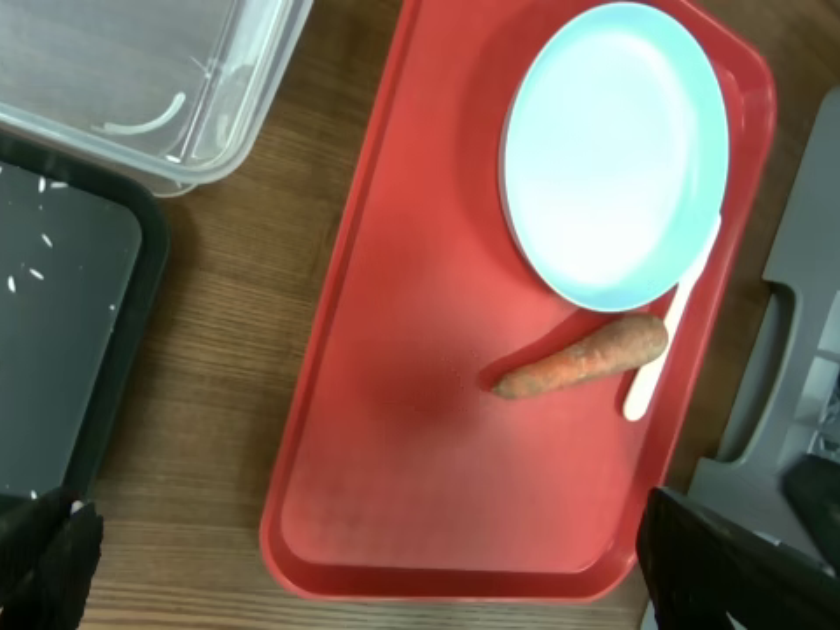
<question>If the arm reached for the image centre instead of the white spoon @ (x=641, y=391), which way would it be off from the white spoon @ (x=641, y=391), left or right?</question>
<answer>left</answer>
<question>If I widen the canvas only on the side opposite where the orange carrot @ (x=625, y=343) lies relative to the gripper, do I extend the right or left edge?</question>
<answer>left</answer>
